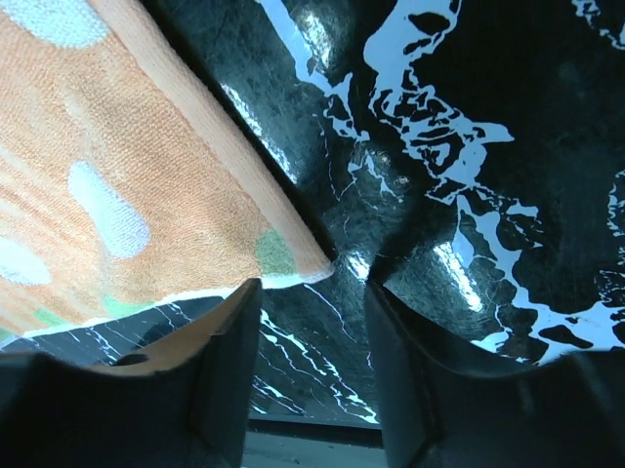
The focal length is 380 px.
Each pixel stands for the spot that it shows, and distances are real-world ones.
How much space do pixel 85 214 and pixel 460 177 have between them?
6.32 inches

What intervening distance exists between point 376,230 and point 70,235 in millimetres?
160

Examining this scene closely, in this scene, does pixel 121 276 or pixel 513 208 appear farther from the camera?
pixel 121 276

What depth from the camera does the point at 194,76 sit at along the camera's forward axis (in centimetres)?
10.8

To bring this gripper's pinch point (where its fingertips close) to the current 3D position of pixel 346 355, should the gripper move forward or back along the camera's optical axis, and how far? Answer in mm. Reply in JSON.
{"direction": "forward", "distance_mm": 49}

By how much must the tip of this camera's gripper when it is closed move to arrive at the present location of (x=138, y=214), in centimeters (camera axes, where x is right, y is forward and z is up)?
(-7.2, 0.9, 2.9)

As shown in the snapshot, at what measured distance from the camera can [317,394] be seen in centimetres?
24.9

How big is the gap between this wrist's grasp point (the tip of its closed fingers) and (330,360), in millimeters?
77

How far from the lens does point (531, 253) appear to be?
11.6 centimetres

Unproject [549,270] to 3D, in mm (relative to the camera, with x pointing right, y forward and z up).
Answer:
(72, 118, -10)

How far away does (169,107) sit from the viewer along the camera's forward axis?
0.115 m

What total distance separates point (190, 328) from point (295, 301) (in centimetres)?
8.4

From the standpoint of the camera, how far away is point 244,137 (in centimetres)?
11.9

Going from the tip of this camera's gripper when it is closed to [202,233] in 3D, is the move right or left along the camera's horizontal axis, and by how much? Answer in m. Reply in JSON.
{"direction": "left", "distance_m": 0.044}

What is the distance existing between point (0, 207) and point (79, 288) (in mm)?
69

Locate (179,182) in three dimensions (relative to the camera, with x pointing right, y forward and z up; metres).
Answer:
(-0.050, 0.138, 0.020)

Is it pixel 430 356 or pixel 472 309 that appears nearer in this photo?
pixel 430 356

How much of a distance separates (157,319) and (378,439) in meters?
0.181

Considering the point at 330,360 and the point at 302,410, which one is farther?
the point at 302,410

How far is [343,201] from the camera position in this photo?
0.125 metres

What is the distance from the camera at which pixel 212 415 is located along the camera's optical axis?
8.1 centimetres

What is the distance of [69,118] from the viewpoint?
0.432 ft

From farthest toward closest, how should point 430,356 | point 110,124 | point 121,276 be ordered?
point 121,276
point 110,124
point 430,356

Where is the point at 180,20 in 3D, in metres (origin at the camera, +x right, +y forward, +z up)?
(-0.035, 0.098, 0.057)

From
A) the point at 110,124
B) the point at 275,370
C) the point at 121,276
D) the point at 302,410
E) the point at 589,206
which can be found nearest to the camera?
the point at 589,206

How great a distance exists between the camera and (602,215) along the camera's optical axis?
0.327 ft

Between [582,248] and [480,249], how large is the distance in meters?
0.027
